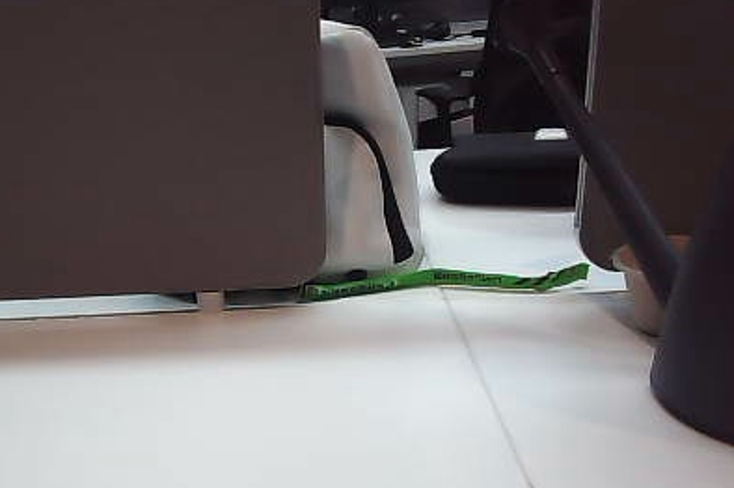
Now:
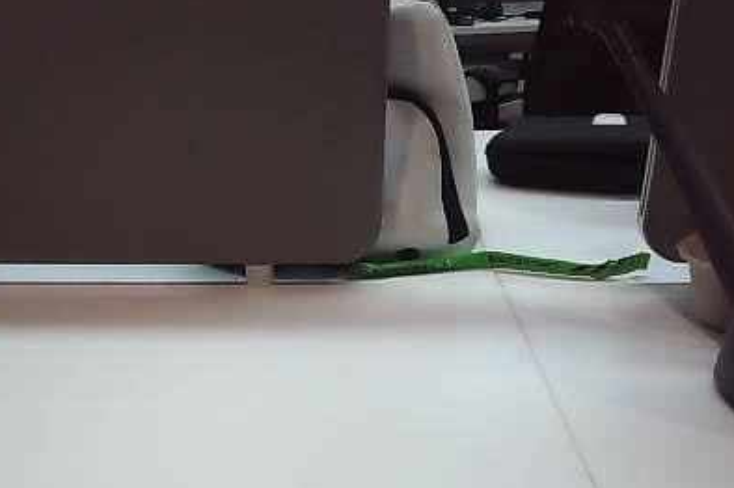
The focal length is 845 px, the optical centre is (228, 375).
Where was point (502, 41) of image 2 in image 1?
[451, 60]
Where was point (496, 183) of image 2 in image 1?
[441, 201]
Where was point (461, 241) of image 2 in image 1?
[406, 260]
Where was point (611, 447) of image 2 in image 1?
[552, 456]
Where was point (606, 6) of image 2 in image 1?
[528, 28]
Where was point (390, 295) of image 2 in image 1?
[340, 316]
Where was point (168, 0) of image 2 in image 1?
[104, 39]
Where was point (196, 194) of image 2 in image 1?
[143, 226]
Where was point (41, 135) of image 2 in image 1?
out of view
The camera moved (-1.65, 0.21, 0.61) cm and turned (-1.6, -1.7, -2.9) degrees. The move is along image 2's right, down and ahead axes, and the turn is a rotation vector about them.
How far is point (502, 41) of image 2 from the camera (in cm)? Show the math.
Same point in image 1: (451, 60)
Lens distortion: small
Without the rotation = (451, 60) rotated by (1.6, 1.7, 2.9) degrees = (497, 43)
Disparity in x = 497 - 502 = -5 px, too small to triangulate
Estimated depth ≈ 339.2 cm
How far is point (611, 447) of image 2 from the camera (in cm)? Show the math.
Same point in image 1: (552, 456)
Lens distortion: small
Without the rotation = (552, 456) rotated by (1.6, 1.7, 2.9) degrees = (576, 450)
Disparity in x = 576 - 611 = -35 px
Pixels from centre = 576 - 228 = 348 px
Depth = (focal length * move right - pixels from centre * move ahead) / disparity = (845 * (-1.65) - 348 * 0.61) / (-35) = (-1394.25 - 212.28) / (-35) = -1606.53 / (-35) = 45.9 cm
